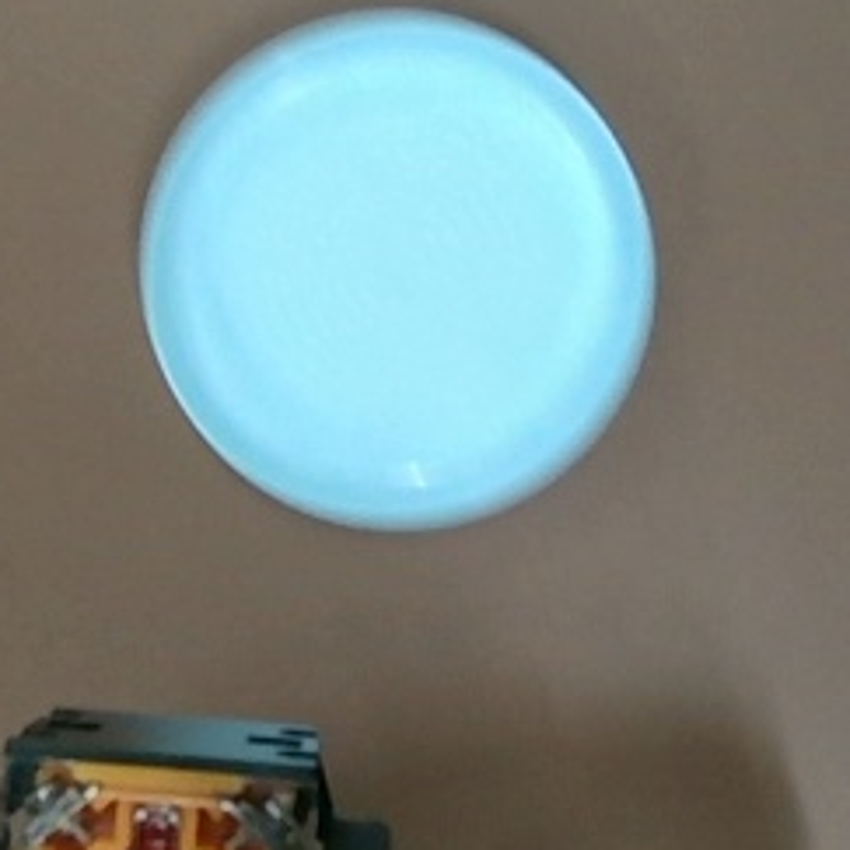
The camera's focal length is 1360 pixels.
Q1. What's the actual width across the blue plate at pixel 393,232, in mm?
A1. The blue plate at pixel 393,232 measures 186 millimeters across.

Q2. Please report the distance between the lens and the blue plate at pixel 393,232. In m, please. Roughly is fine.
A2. Measured from the camera, the blue plate at pixel 393,232 is 0.51 meters away.

